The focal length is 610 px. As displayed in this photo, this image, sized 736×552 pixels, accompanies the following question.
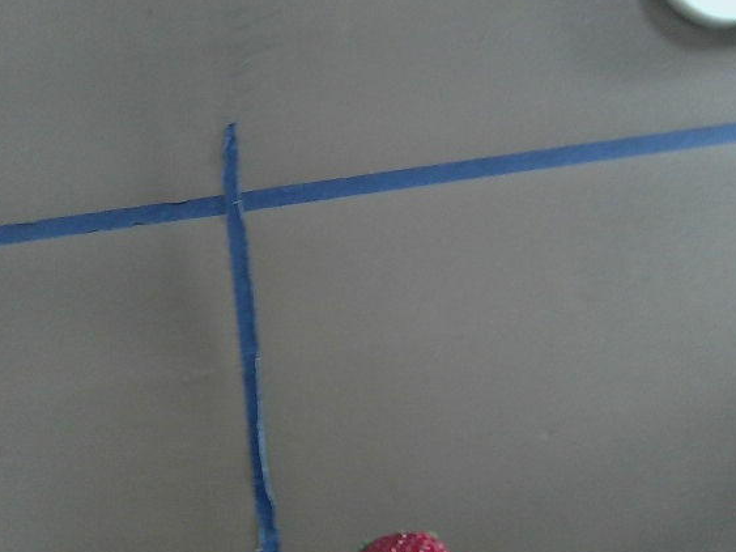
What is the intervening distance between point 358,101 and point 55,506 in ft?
0.793

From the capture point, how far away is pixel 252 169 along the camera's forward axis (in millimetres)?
299

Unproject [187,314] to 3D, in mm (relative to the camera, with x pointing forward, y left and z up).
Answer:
(293, 87, -19)

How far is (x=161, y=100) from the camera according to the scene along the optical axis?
0.297m

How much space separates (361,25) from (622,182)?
0.503 ft

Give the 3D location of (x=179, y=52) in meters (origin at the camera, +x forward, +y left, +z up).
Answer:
(0.299, 0.093, 0.110)

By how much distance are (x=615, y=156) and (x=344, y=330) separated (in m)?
0.162

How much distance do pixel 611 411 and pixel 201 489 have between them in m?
0.201

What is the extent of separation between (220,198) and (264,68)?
68 mm

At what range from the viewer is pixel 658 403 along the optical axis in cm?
29.8

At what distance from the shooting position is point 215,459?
290mm

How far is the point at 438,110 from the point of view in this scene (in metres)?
0.303

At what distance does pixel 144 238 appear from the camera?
11.63 inches

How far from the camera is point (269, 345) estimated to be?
29.4 cm

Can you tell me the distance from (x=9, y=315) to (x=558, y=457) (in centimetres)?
27.2

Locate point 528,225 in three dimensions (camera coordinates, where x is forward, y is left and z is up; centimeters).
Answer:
(30.2, -8.0, 2.5)

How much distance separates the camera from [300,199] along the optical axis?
0.988 ft

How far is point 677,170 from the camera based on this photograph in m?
0.308
